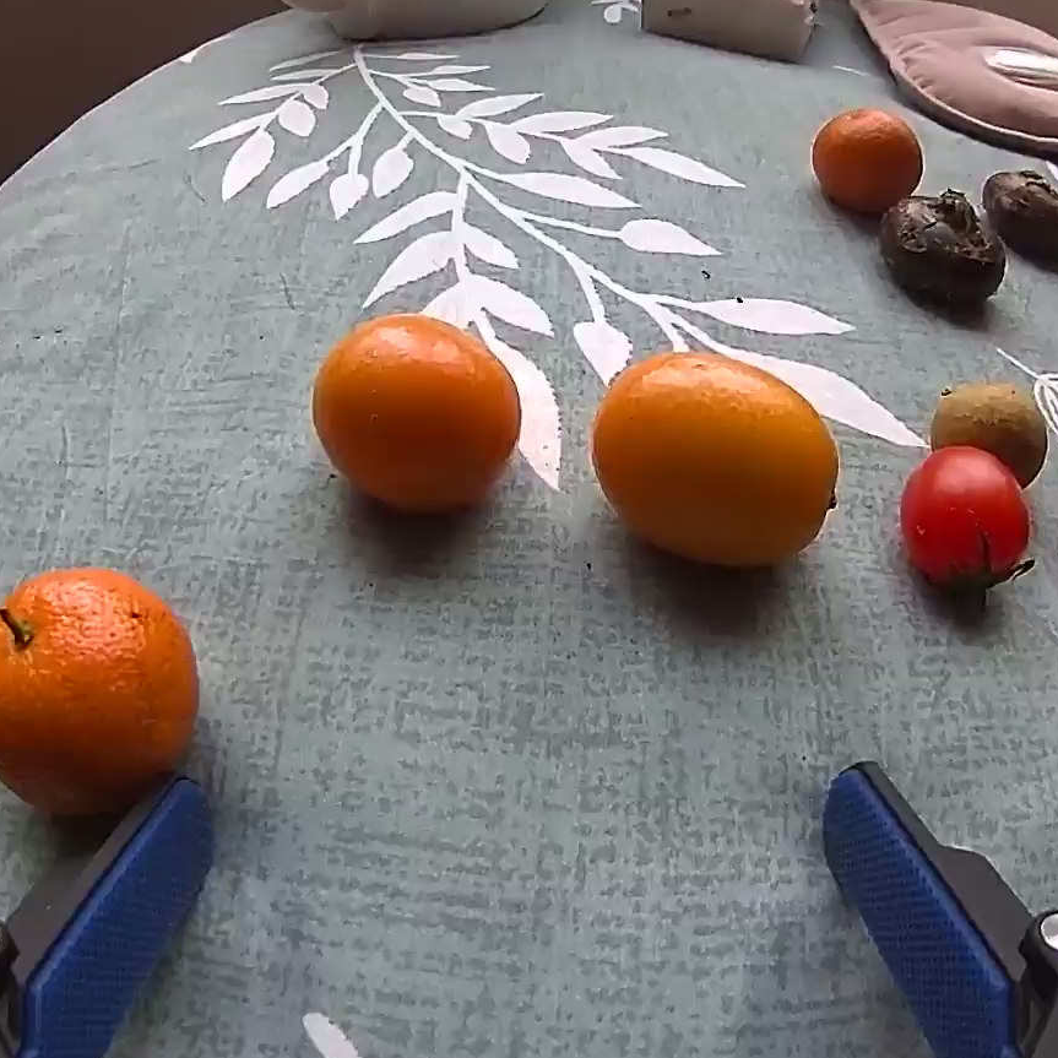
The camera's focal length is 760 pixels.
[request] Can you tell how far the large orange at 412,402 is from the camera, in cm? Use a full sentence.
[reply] The distance from the camera to the large orange at 412,402 is 13cm.
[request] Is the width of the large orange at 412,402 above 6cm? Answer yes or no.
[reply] No.
